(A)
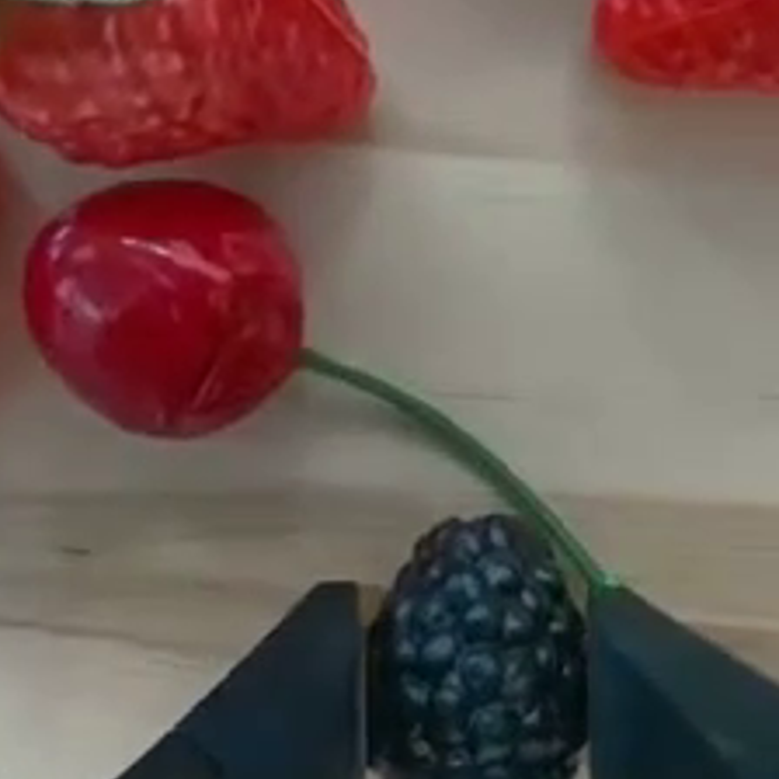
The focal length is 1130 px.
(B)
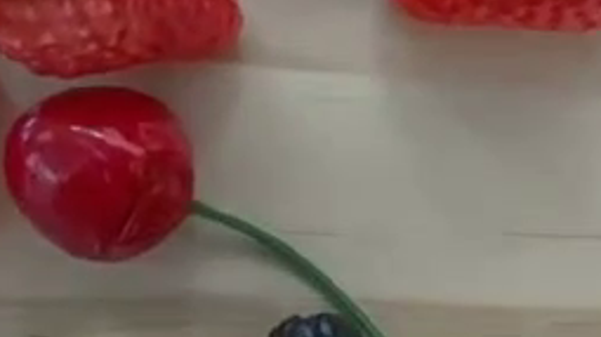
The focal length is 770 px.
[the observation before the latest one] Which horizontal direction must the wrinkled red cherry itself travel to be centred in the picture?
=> right
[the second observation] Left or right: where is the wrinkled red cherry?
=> left
